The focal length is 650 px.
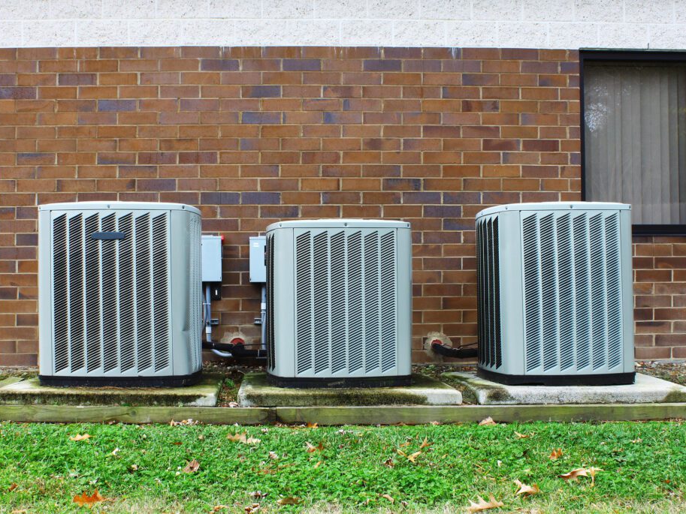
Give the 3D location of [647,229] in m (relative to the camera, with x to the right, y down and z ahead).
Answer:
(2.63, -0.23, 5.65)

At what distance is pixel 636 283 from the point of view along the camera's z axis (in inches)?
219

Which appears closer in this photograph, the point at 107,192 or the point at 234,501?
the point at 234,501

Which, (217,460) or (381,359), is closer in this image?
(217,460)

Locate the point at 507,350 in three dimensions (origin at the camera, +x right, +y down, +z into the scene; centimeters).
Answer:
(102, 58, 405)

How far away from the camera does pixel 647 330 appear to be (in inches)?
219

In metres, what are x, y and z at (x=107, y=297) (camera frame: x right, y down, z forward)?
(-1.38, 0.24, 3.84)

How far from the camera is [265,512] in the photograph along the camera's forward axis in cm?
259

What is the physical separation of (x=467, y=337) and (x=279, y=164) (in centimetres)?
210

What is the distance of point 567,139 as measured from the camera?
5.52 m

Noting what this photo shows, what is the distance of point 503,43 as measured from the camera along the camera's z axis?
18.0 feet

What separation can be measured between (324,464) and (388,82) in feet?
11.2

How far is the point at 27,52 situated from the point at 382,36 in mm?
2901

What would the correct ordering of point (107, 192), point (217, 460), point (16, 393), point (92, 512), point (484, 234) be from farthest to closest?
point (107, 192)
point (484, 234)
point (16, 393)
point (217, 460)
point (92, 512)

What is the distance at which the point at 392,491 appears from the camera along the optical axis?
2.79m

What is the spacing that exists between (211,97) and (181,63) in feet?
1.22

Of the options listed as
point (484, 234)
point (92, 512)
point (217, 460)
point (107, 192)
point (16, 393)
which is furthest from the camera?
point (107, 192)

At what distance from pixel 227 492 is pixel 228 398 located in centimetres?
123

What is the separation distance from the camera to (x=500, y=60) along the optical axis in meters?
5.49

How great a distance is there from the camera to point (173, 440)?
328 cm

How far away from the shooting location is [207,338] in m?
5.24

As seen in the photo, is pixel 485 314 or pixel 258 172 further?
pixel 258 172

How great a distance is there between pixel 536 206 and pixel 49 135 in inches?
152
